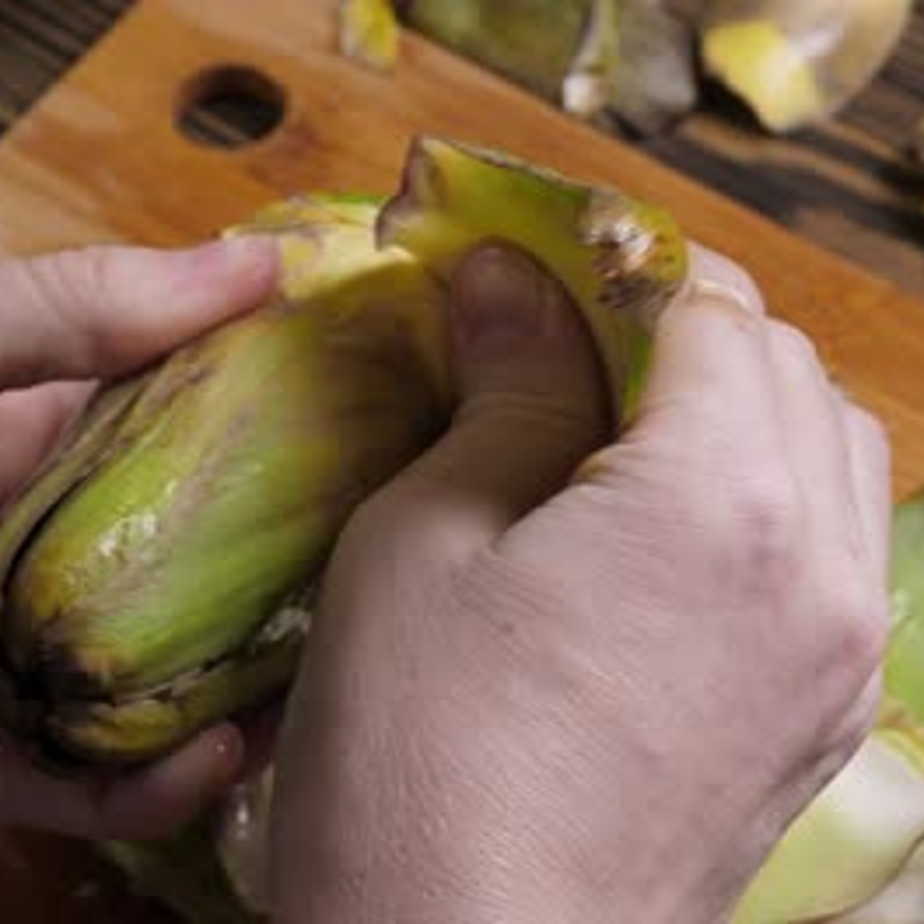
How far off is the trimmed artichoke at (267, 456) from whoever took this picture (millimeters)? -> 411 mm from the camera.
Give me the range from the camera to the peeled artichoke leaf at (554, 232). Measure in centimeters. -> 39.2 cm, roughly.
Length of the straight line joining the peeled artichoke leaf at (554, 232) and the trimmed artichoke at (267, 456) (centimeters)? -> Roughly 5.5 cm.
